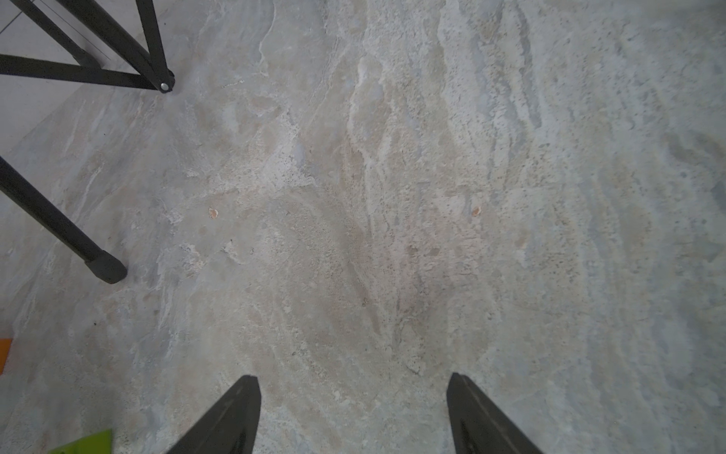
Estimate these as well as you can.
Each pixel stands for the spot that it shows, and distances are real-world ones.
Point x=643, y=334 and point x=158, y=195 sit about 350 millimeters from each other.
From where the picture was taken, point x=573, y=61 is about 158 millimeters away.
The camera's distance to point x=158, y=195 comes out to 240 millimeters.
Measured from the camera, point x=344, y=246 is 173 millimeters away.
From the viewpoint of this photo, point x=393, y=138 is 183 millimeters away.
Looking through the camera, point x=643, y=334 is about 119 millimeters away.
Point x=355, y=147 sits 190 millimeters from the camera.
